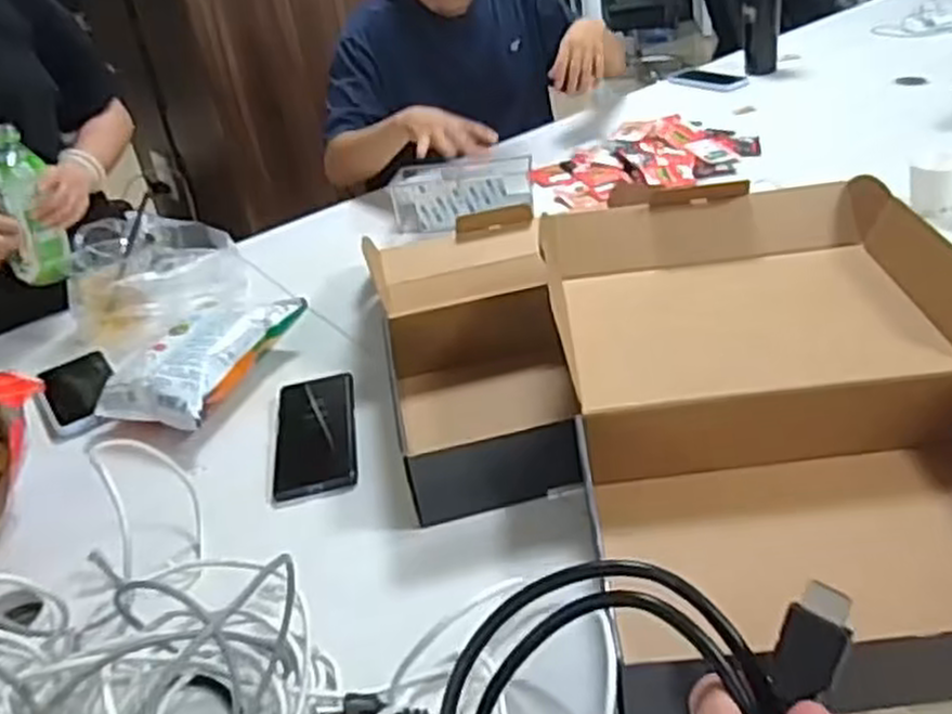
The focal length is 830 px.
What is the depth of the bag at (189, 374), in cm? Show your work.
Opposite edges: (98, 416), (305, 303)
Physical span across the line of sight ≈ 26.2 cm
Span in the image = √((305 − 98)² + (416 − 303)²) = 236 px
Distance = focal length × physical span ÷ span in the image = 830 × 26.2 ÷ 236 = 92.1 cm
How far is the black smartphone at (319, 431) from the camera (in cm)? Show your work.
Opposite edges: (315, 379), (315, 496)
Physical span across the line of sight ≈ 11.5 cm
Span in the image = 496 − 379 = 117 px
Distance = focal length × physical span ÷ span in the image = 830 × 11.5 ÷ 117 = 81.6 cm
